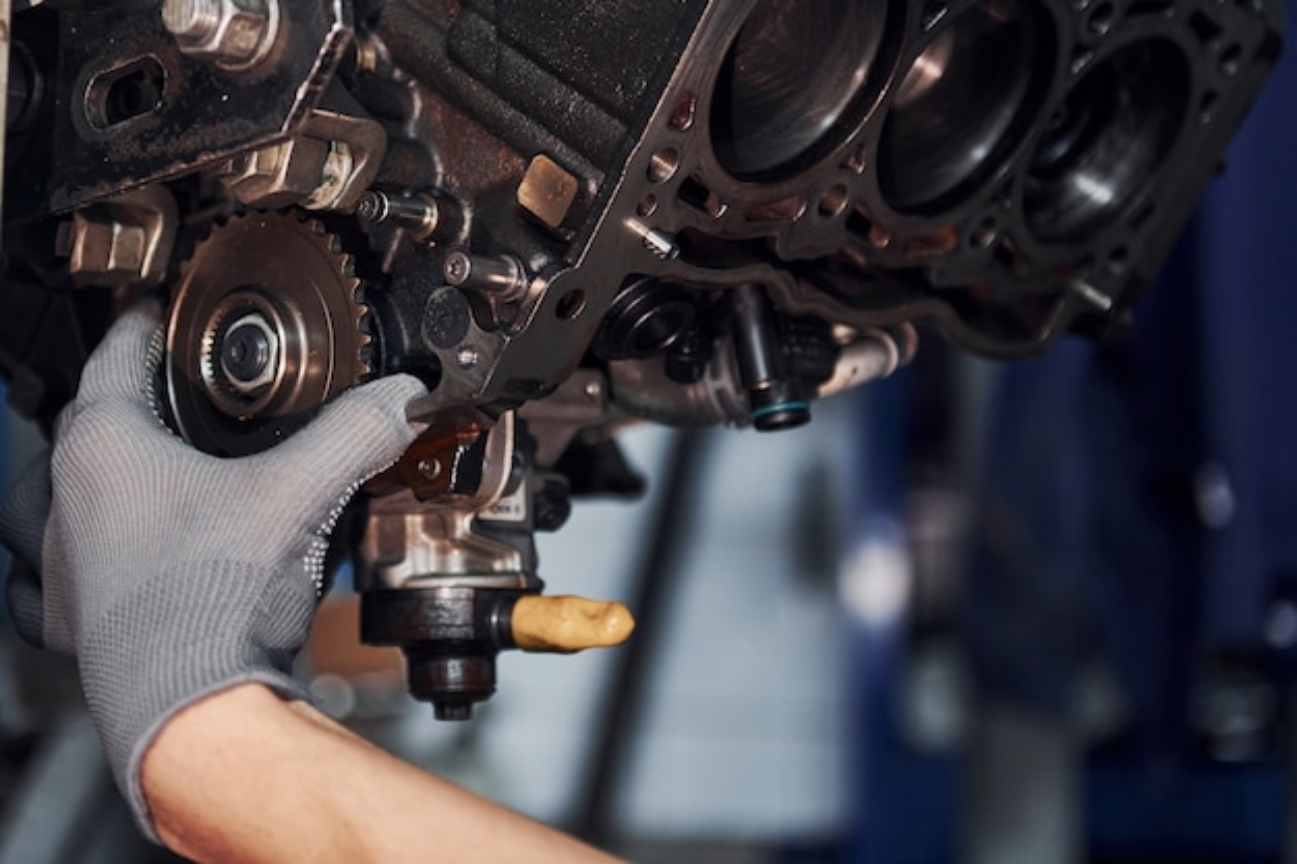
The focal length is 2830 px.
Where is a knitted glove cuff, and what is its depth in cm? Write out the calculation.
Position in the image: (187, 655)
Opposite edges: (96, 726), (305, 579)
Size in the image = sqrt((305 - 96)**2 + (726 - 579)**2) = 256 px
Physical size ~ 8.3 cm
Depth = focal length * physical size / size in the image = 2830 * 8.3 / 256 = 91.8 cm
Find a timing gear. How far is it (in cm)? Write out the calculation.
Position in the image: (262, 332)
Opposite edges: (212, 452), (311, 220)
Size in the image = sqrt((311 - 212)**2 + (452 - 220)**2) = 252 px
Physical size ~ 8.6 cm
Depth = focal length * physical size / size in the image = 2830 * 8.6 / 252 = 96.6 cm
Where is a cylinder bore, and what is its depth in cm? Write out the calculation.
Position in the image: (1107, 141)
Opposite edges: (1039, 237), (1173, 44)
Size in the image = sqrt((1173 - 1039)**2 + (237 - 44)**2) = 235 px
Physical size ~ 9.1 cm
Depth = focal length * physical size / size in the image = 2830 * 9.1 / 235 = 109.6 cm
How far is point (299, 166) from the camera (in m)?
0.926
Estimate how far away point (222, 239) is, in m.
0.986
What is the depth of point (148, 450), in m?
0.951
